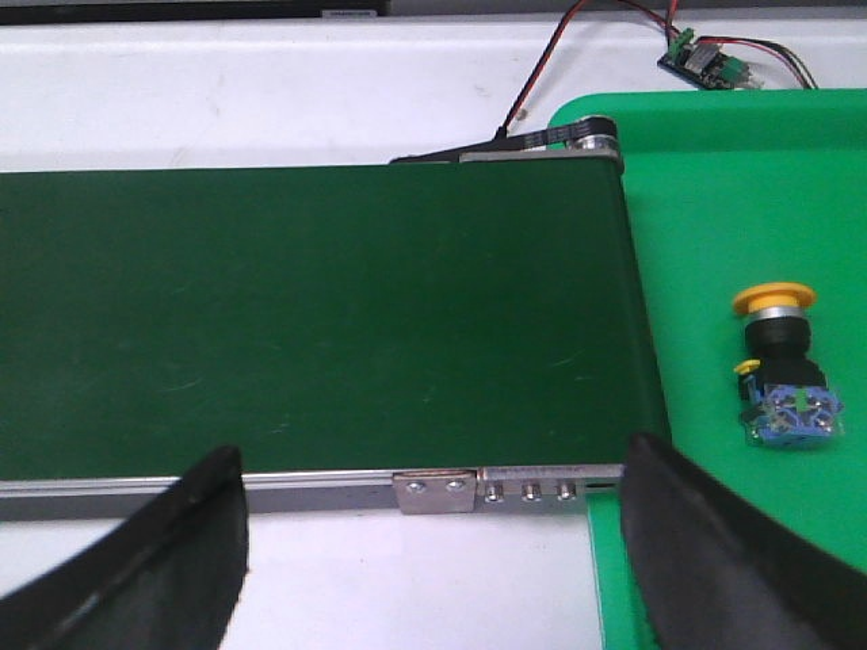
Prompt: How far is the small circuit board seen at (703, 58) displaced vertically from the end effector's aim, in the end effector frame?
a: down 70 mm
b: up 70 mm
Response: b

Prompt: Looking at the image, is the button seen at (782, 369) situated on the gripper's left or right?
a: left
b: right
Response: b

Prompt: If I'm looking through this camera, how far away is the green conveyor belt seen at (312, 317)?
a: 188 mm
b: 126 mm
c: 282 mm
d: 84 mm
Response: c

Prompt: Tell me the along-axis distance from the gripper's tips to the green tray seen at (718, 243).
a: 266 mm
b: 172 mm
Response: a

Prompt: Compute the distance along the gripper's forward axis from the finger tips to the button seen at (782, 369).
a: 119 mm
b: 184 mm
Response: b

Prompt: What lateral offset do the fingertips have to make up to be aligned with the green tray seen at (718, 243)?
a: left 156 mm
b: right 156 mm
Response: b

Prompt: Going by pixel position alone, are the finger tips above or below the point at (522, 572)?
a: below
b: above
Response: b

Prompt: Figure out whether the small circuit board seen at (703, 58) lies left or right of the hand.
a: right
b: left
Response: a

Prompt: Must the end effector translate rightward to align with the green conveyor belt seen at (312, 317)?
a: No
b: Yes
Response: a

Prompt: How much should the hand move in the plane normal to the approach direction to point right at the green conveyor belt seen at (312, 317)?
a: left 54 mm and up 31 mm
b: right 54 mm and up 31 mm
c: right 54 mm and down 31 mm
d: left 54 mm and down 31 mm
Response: d

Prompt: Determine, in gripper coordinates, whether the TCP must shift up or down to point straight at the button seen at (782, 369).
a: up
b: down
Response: b

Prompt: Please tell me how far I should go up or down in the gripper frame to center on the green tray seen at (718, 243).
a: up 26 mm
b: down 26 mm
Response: b

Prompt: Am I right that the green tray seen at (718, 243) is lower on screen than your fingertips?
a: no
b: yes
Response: a

